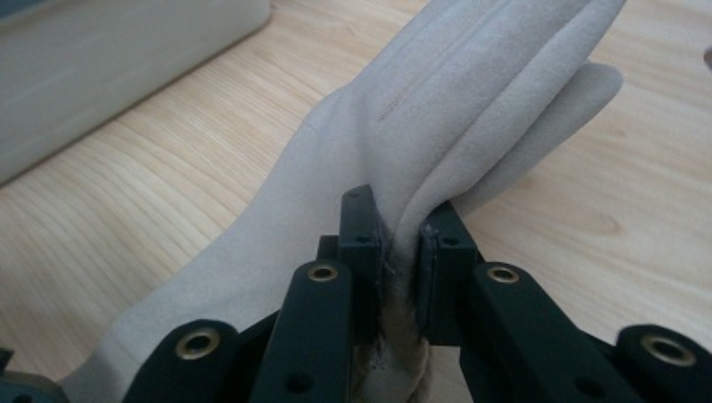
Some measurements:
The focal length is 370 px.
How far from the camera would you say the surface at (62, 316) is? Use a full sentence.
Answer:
The camera is separated from the surface at (62, 316) by 16.0 cm.
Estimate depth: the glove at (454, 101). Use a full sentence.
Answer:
The depth of the glove at (454, 101) is 8.3 cm.
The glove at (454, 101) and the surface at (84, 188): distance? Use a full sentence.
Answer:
distance from the glove at (454, 101) to the surface at (84, 188) is roughly 21.2 cm
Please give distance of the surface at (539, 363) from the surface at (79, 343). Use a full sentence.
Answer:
From the surface at (539, 363) to the surface at (79, 343) it is 17.9 cm.
